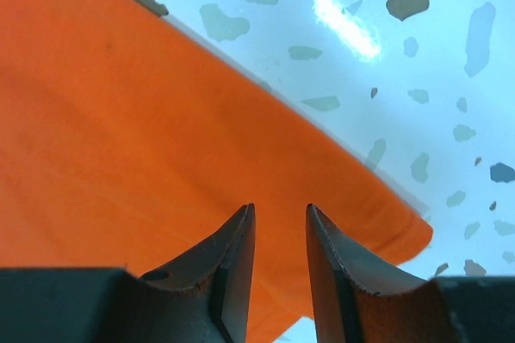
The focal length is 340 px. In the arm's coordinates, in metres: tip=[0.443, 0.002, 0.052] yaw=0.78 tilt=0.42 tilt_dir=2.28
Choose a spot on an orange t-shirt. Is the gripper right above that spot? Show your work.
Orange t-shirt: at (136, 140)
Going straight down, the gripper lands at: (277, 172)
Error right in the picture ~ -0.073 m
Error up in the picture ~ 0.019 m
Picture right, in the arm's axes = (cos(yaw), sin(yaw)) = (cos(0.78), sin(0.78)) = (0.711, 0.703)
Picture up, in the arm's axes = (-sin(yaw), cos(yaw)) = (-0.703, 0.711)
Move = error right * picture right + error up * picture up = -0.073 * (0.711, 0.703) + 0.019 * (-0.703, 0.711) = (-0.065, -0.038) m
New position = tip + move = (0.443, 0.002) + (-0.065, -0.038) = (0.378, -0.036) m
Distance to move = sqrt((-0.065)**2 + (-0.038)**2) = 0.075 m
Lined up (within 0.02 m)? 0.075 >= 0.02, so no
